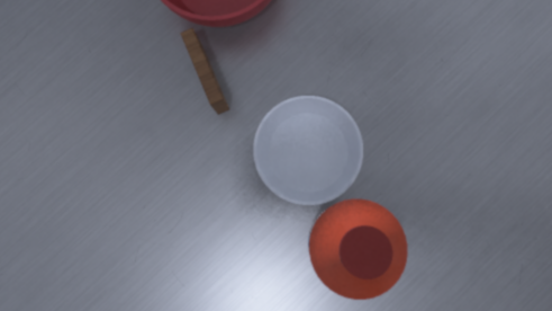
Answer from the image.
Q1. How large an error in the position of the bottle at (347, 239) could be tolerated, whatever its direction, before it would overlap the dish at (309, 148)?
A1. 5 millimetres

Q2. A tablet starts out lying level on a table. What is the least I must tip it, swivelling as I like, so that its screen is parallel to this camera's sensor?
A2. 7 deg

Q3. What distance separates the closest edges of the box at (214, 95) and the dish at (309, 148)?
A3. 34 millimetres

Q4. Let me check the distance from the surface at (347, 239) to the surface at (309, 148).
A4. 192 millimetres

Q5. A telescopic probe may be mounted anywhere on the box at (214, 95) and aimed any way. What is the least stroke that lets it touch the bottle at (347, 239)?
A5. 124 millimetres

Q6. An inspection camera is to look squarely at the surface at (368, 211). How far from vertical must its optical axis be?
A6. 61 deg

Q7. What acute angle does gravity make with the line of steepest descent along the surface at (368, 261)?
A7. 90 deg

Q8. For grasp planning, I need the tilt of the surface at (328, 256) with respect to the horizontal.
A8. 61 deg

